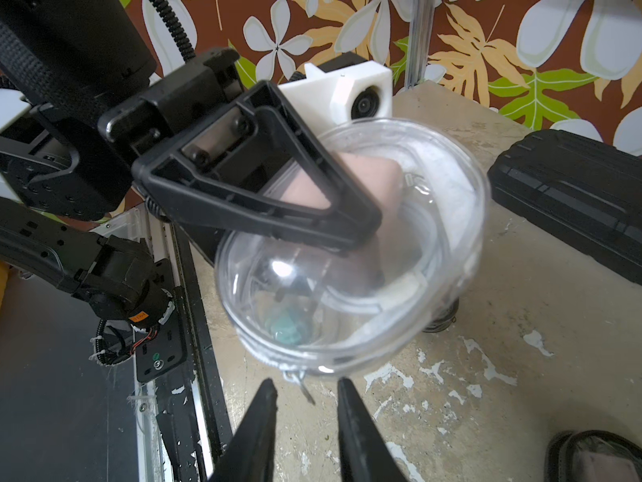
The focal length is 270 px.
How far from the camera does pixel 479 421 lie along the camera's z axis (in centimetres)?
30.9

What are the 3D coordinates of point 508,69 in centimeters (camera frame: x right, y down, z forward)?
(37.8, -32.4, 57.2)

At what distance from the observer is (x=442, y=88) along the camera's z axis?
27.56 inches

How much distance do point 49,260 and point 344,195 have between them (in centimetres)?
36.1

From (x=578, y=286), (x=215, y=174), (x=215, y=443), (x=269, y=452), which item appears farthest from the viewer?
(x=578, y=286)

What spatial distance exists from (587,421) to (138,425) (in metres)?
0.52

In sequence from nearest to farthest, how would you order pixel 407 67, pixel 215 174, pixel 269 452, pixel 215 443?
pixel 269 452, pixel 215 174, pixel 215 443, pixel 407 67

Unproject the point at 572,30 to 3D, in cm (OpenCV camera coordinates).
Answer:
(40.6, -31.7, 46.2)

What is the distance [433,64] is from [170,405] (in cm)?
88.6

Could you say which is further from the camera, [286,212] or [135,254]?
[135,254]

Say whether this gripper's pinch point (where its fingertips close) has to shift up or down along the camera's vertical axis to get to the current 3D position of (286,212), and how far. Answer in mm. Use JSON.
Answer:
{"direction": "up", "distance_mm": 59}

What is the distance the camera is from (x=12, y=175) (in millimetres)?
157

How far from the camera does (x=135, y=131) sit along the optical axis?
0.10 metres

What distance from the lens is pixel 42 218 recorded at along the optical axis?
0.29m

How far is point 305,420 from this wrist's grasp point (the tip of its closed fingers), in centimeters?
28.0

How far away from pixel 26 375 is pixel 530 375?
71.8 cm

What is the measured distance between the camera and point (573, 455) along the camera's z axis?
25.9 centimetres

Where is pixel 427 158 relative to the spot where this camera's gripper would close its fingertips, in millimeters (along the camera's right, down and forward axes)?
(46, -80, 12)

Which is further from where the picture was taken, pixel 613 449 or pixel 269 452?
pixel 613 449

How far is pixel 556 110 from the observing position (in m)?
0.53

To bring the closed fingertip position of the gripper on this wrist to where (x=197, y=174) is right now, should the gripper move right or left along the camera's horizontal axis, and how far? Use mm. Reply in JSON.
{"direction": "left", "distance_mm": 38}

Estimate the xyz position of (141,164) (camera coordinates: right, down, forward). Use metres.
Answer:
(-0.066, -0.026, 0.095)

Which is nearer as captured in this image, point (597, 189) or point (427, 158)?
point (427, 158)

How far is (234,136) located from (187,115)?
20mm

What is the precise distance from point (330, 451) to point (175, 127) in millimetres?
341

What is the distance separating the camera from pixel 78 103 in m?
0.13

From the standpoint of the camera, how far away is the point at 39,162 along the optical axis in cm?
15.0
